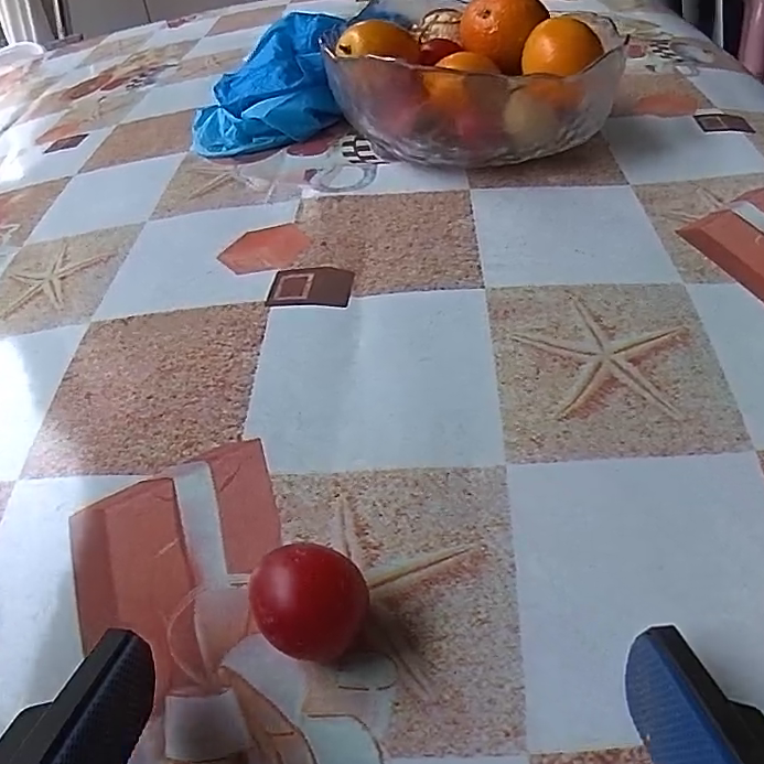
Q: I need to know which is nearer the camera, the blue plastic bag located at x=271, y=99 or the small red tomato located at x=308, y=592.
A: the small red tomato
Q: The small red tomato located at x=308, y=592: how wide?
A: approx. 0.022 m
